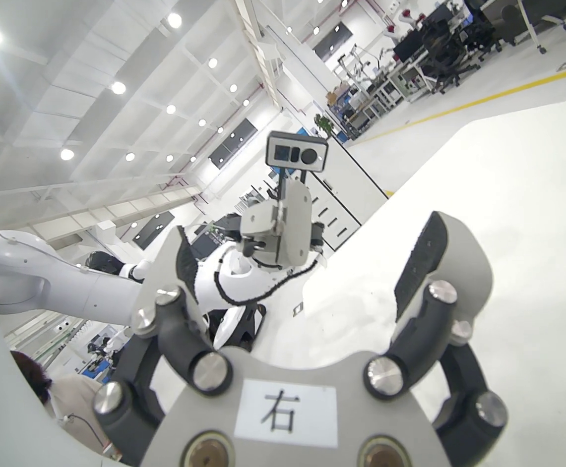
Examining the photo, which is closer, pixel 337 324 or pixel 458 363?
pixel 458 363

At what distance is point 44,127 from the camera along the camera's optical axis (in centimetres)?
340.7

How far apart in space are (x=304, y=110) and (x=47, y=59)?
5352mm

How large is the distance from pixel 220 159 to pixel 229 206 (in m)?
1.423

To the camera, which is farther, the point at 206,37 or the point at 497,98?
the point at 206,37

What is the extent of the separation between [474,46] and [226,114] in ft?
18.465

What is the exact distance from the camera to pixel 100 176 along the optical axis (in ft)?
17.230

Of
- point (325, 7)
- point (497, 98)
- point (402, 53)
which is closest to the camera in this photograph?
point (497, 98)

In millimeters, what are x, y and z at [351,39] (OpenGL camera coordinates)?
(1828, 5077, -5601)

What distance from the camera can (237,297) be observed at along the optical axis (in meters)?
0.440

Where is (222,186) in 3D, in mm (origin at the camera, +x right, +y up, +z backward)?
(-1792, 1471, -7160)

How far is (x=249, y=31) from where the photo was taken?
4820 mm

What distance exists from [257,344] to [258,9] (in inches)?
226.85

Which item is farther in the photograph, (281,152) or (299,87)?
(299,87)

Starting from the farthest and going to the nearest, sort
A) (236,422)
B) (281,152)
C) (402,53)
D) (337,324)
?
(402,53)
(337,324)
(281,152)
(236,422)

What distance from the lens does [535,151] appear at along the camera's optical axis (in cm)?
30.4

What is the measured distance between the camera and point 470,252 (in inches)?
3.24

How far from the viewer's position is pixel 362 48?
18.088ft

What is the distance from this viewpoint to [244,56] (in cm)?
545.2

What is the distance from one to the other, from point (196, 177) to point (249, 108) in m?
2.635

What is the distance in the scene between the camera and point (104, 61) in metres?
3.259

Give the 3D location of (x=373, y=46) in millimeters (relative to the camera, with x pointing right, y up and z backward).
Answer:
(2309, 4731, -5416)

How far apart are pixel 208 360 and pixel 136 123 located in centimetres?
630.1
